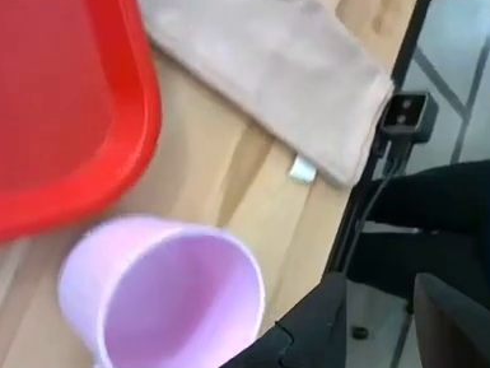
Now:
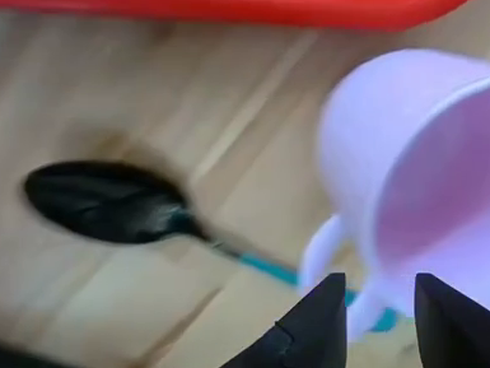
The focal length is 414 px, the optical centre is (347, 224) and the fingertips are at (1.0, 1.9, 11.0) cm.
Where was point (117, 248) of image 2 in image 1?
out of view
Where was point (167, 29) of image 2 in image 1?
out of view
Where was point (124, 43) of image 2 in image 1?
out of view
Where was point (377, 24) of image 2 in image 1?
[73, 217]
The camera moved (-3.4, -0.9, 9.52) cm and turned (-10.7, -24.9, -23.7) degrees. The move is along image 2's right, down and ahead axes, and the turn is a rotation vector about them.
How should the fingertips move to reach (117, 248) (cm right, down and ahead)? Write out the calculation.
Same point in image 1: out of view, so can't triangulate
Depth ~ 19.9 cm
Right of the camera = (x - centre x) * depth / focal length = (117 - 347) * 19.9 / 414 = -11.1 cm
Down from the camera = (y - centre y) * depth / focal length = (248 - 224) * 19.9 / 414 = 1.2 cm
From the fingertips = (right, down, depth) - fingertips = (-11.1, 1.2, 19.9) - (1.0, 1.9, 11.0) = (-12.1, -0.7, 8.9) cm
Between the fingers? no
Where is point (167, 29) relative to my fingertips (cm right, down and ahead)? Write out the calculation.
Same point in image 1: out of view, so can't triangulate
Depth ~ 16.2 cm
Right of the camera = (x - centre x) * depth / focal length = (167 - 347) * 16.2 / 414 = -7.0 cm
Down from the camera = (y - centre y) * depth / focal length = (29 - 224) * 16.2 / 414 = -7.6 cm
From the fingertips = (right, down, depth) - fingertips = (-7.0, -7.6, 16.2) - (1.0, 1.9, 11.0) = (-8.0, -9.5, 5.2) cm
Between the fingers? no
